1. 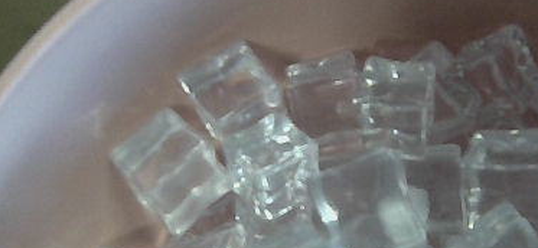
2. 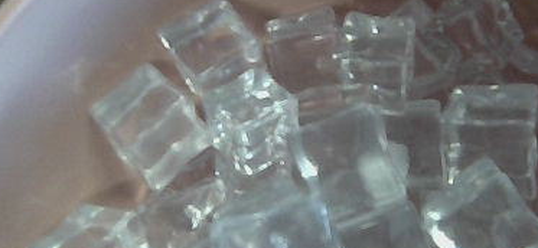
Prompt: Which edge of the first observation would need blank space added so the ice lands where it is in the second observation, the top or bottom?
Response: bottom

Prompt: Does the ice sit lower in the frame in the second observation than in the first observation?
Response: no

